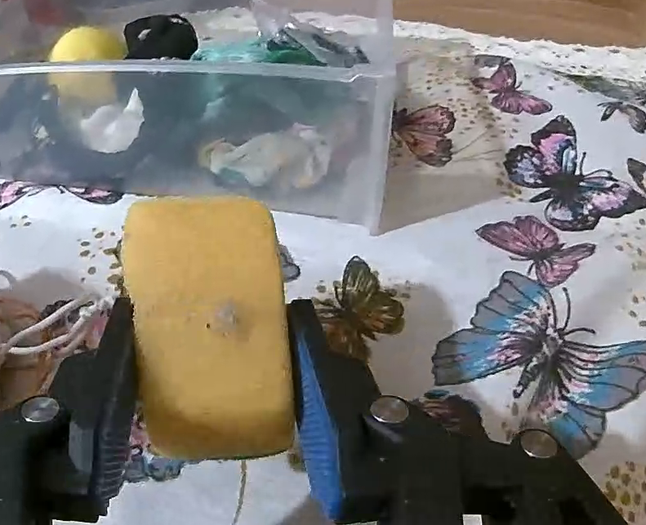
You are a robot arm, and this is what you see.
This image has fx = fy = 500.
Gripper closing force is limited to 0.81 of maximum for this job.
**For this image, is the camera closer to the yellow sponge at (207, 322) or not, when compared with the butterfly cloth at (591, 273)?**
yep

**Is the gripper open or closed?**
Partly open, around an object

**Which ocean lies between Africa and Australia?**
The Indian Ocean lies between Africa and Australia.

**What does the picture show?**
A gripper has a yellow rounded block between its jaws above a butterfly-patterned cloth, with a clear plastic bin of assorted items behind it.

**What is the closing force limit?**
0.81 of maximum

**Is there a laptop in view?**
No, there is no laptop in view.

